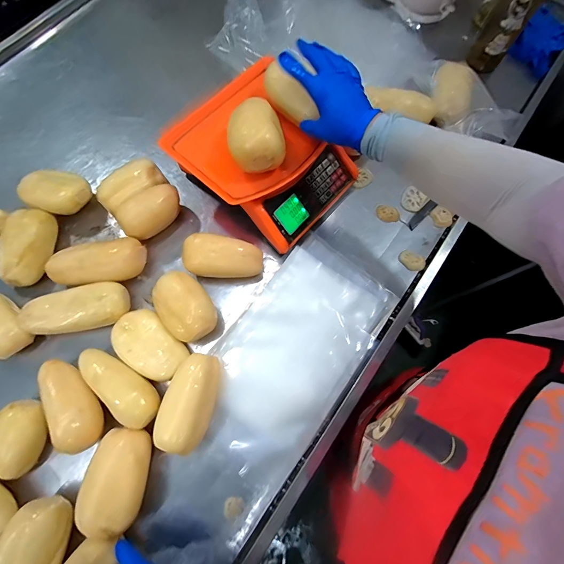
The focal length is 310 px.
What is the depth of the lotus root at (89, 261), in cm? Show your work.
Edges: (45, 271), (147, 255)
True size: about 18.7 cm
Apparent size = sqrt((147 - 45)^2 + (271 - 255)^2) = 103 px
Depth = focal length * true size / apparent size = 310 * 18.7 / 103 = 56.3 cm
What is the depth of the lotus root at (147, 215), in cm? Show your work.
Edges: (121, 228), (178, 194)
True size: about 12.7 cm
Apparent size = sqrt((178 - 121)^2 + (228 - 194)^2) = 66 px
Depth = focal length * true size / apparent size = 310 * 12.7 / 66 = 59.7 cm
